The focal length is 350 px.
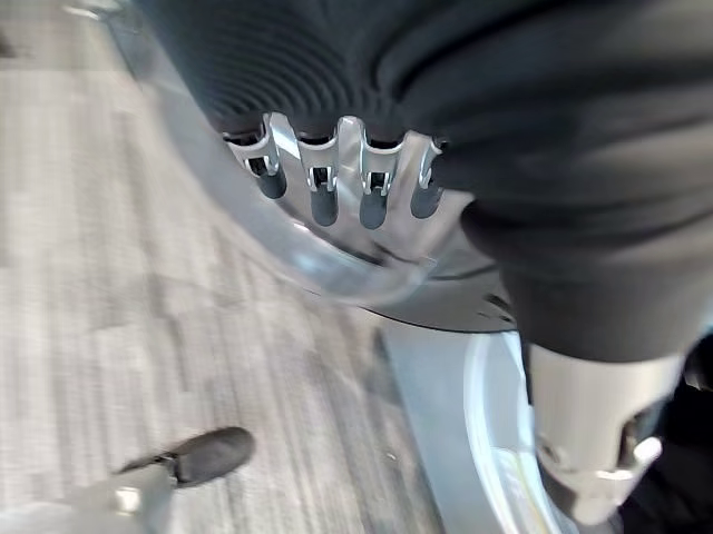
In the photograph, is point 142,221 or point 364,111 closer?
point 364,111

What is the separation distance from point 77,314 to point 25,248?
132mm

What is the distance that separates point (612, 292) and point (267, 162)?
0.414ft

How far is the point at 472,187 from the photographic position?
62 mm

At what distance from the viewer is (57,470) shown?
46.1 cm

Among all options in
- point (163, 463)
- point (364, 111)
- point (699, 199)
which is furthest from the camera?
point (163, 463)

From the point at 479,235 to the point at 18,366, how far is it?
0.663 m

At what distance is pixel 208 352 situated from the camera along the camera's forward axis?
1.811 feet

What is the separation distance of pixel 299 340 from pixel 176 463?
0.779 ft

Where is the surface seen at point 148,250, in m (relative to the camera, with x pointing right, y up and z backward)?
(-0.355, 0.061, -0.576)

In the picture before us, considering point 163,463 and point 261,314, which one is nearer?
point 163,463

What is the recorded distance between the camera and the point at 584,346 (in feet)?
0.203

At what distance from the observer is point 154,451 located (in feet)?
1.630

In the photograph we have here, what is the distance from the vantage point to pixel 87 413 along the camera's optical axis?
0.487 m

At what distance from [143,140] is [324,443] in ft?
2.038

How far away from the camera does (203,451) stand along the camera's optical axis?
1.575 feet

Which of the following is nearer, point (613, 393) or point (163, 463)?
point (613, 393)

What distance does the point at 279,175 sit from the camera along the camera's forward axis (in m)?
0.155

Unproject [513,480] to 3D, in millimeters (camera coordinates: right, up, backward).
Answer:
(159, -205, -371)

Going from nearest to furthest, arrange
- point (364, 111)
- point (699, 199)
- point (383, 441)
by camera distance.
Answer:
point (699, 199), point (364, 111), point (383, 441)

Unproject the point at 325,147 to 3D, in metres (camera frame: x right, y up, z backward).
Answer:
(-0.014, 0.053, -0.130)

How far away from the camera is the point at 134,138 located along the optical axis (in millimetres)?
629

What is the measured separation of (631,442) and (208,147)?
28.0cm
